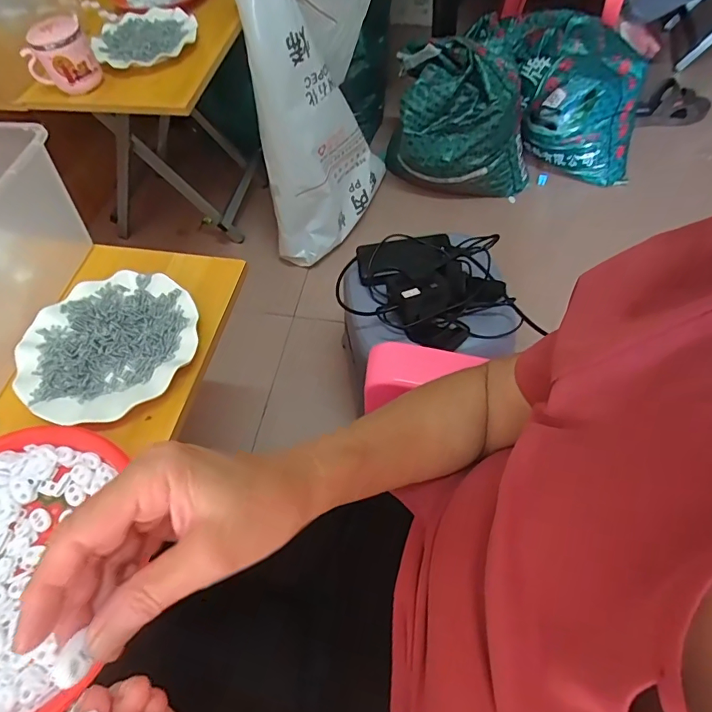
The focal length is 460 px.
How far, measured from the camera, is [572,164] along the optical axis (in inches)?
43.61

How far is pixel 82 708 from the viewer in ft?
0.601

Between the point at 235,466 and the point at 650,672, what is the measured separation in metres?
0.192

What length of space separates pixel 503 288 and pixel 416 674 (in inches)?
20.62

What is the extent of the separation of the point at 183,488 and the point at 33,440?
0.308 metres

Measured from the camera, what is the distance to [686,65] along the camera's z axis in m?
1.190

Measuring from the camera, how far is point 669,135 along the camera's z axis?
1132 millimetres

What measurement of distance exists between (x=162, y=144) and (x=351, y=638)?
3.424 feet

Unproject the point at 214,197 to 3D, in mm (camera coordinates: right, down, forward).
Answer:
(-349, -392, 1145)

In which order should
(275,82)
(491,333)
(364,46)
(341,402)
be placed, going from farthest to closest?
(364,46), (341,402), (275,82), (491,333)

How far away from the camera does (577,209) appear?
117.1 centimetres

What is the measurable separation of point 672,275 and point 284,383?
2.743ft

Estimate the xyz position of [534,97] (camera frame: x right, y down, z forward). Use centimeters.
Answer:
(40.0, -57.9, 103.9)

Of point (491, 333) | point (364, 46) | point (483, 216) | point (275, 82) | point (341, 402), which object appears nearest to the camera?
point (491, 333)

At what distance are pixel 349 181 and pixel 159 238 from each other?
54.6cm

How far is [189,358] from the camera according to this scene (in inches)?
18.14

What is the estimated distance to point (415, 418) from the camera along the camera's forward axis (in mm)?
332

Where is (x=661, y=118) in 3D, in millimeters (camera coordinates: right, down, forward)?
(737, -571, 1119)

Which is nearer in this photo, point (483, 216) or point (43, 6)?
point (43, 6)

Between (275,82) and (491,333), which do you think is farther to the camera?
(275,82)

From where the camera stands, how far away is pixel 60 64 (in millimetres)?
692

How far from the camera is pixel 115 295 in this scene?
1.694 feet

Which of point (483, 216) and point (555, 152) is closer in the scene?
point (555, 152)
